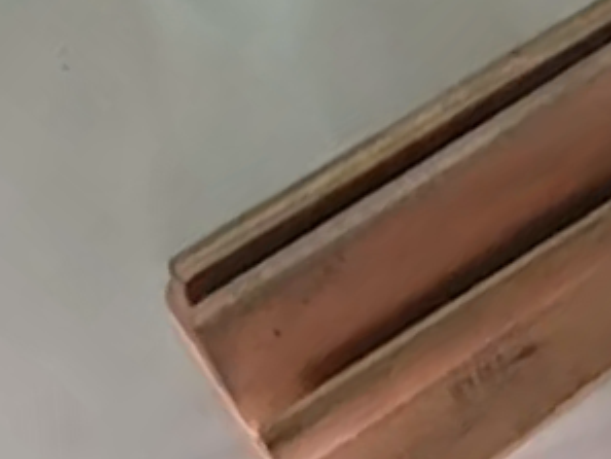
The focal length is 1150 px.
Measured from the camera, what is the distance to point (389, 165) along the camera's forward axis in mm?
369

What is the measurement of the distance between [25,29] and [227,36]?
0.090m

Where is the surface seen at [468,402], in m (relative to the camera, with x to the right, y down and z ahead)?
(0.062, 0.067, 0.437)

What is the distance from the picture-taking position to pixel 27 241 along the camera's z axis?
0.503 meters

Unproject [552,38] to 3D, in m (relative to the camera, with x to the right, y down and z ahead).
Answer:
(0.083, -0.065, 0.383)

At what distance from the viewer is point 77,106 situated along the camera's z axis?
527 millimetres

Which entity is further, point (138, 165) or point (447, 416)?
point (138, 165)

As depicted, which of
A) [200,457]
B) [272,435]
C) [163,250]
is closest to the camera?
[272,435]

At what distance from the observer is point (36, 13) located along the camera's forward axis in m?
0.540

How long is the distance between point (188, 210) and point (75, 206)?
1.89 inches

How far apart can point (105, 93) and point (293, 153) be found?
0.088 m

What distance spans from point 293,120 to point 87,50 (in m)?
0.098

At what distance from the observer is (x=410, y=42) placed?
541mm

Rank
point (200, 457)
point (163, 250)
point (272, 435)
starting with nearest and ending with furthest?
point (272, 435)
point (200, 457)
point (163, 250)

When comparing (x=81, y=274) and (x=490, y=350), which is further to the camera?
(x=81, y=274)

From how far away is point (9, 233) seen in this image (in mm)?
504

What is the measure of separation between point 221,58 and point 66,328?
0.143m

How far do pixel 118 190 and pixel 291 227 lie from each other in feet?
0.555

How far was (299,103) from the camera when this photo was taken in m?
0.532

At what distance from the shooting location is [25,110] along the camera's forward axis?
525mm

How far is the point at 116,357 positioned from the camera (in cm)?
47.5

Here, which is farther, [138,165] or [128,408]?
[138,165]

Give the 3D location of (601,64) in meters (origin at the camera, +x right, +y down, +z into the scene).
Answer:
(0.099, -0.055, 0.377)
